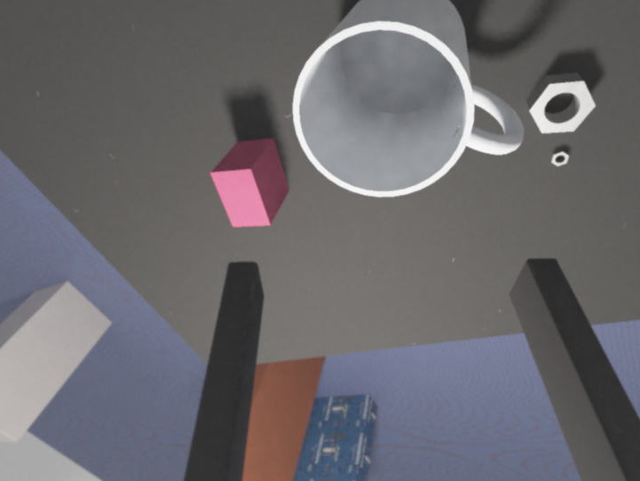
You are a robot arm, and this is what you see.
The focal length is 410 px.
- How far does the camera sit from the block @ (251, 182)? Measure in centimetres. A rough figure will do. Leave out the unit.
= 31
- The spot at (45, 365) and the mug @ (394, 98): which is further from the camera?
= spot at (45, 365)
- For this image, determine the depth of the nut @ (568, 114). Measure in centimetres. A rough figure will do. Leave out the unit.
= 27
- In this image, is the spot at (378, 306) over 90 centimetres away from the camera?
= No
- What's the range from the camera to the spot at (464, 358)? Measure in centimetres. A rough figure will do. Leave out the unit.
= 174
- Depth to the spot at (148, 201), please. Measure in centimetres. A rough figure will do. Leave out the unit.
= 42
